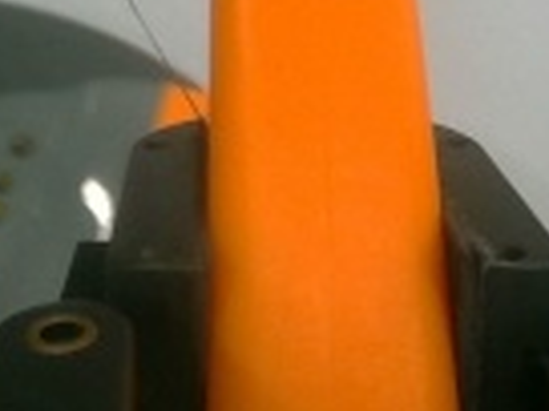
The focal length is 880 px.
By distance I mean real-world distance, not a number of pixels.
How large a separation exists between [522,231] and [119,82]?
0.167 metres

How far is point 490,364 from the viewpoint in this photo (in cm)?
7.9

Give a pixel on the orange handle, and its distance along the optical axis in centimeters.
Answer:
(320, 247), 8.3 centimeters

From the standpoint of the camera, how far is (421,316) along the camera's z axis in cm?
8.1

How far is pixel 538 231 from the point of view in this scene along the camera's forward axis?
0.083 meters

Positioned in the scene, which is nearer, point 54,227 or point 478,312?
point 478,312

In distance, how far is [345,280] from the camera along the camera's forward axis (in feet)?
0.270

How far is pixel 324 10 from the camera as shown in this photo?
9.4 centimetres

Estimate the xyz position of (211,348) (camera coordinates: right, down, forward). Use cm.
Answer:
(-0.6, 1.3, 8.1)

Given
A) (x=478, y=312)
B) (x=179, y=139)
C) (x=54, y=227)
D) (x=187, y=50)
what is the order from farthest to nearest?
1. (x=187, y=50)
2. (x=54, y=227)
3. (x=179, y=139)
4. (x=478, y=312)

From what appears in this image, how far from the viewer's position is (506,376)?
0.079 meters

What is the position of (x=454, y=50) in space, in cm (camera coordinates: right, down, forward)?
(4.8, -4.2, 23.7)

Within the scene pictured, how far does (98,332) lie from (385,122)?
3.6 cm

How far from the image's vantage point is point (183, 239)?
3.20 inches

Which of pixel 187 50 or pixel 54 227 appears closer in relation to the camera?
pixel 54 227

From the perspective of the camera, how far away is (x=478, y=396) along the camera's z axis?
0.080 metres

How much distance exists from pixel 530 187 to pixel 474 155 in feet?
0.415
